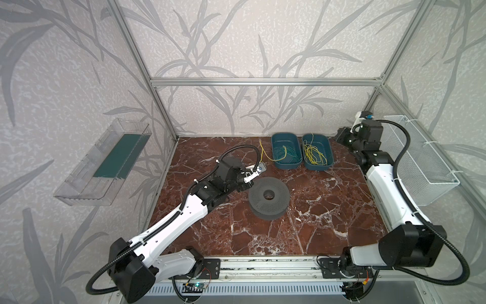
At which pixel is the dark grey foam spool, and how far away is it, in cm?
(274, 209), 85.3 cm
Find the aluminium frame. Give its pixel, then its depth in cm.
(154, 82), 96.0 cm
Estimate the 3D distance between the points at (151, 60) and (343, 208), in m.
1.182
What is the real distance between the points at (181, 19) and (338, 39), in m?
0.686
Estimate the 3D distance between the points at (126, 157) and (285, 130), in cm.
90.2
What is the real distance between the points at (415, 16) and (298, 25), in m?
0.467
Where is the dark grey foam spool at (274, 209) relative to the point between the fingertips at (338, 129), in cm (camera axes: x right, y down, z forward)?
-26.9, 35.8, 4.9
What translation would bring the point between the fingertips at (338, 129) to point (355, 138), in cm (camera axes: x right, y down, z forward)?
-0.1, 5.0, -13.9
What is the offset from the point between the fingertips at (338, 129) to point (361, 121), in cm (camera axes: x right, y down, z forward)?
-1.1, -0.1, -19.9
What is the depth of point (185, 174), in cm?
105.0
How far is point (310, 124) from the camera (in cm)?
122.2
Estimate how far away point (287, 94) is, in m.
1.056
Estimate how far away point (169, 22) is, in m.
0.781
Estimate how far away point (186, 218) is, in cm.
47.1
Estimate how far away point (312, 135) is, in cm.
116.1
